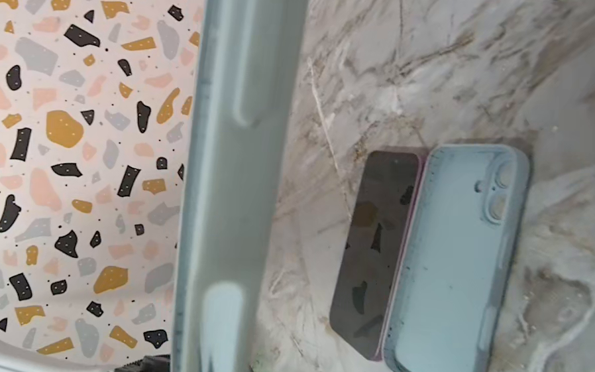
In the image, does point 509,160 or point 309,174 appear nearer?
point 509,160

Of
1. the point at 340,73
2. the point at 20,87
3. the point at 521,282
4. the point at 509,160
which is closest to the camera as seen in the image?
the point at 521,282

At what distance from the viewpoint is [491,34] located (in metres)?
0.333

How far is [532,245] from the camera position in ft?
0.894

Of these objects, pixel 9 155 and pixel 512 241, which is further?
pixel 9 155

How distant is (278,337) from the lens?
494 millimetres

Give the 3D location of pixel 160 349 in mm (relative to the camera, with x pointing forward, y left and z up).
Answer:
(785, 248, -269)

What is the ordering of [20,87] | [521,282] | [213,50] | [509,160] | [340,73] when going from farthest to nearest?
1. [20,87]
2. [340,73]
3. [509,160]
4. [521,282]
5. [213,50]

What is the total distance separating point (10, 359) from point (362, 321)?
35.2 cm

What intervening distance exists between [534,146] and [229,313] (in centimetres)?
26.7

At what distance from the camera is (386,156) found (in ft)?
1.267

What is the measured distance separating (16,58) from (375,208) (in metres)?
0.620

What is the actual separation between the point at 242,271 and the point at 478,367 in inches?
9.87

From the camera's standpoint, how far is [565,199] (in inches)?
10.31

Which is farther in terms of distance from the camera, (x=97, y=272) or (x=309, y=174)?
(x=97, y=272)

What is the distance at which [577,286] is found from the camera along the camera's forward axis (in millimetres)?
248

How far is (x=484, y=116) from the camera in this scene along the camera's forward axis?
0.323 metres

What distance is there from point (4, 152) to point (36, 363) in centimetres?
37.9

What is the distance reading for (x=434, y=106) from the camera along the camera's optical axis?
14.41 inches

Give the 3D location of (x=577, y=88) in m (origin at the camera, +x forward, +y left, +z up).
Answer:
(0.272, -0.147, 0.051)

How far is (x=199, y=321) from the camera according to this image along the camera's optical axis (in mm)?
63

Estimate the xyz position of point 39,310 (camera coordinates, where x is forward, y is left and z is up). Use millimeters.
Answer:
(696, 433, -196)

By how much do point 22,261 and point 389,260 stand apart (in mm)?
615
